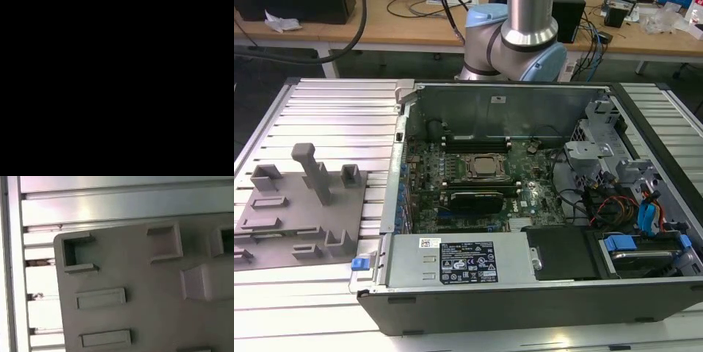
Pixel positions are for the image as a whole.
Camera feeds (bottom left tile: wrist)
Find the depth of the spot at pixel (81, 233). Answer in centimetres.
33.1cm
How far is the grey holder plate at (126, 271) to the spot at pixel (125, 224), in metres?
0.056m
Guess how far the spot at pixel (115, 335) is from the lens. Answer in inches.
13.7in
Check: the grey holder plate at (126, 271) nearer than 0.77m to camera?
yes
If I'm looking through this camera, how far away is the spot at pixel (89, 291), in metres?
0.359m
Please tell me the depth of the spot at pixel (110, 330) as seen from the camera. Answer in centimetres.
35.7cm
